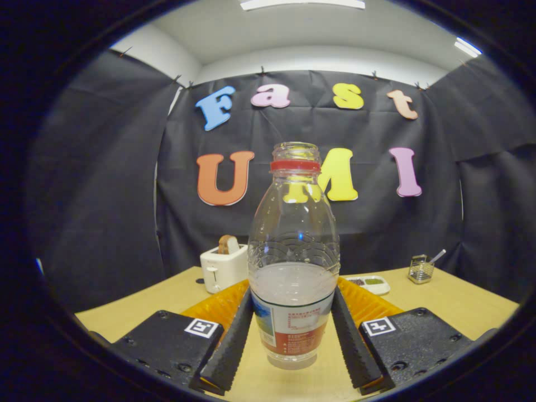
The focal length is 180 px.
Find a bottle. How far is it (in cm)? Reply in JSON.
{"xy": [294, 243], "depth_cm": 9.8}
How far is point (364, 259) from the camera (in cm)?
78.8
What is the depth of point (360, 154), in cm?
84.6
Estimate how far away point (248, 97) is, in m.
0.915
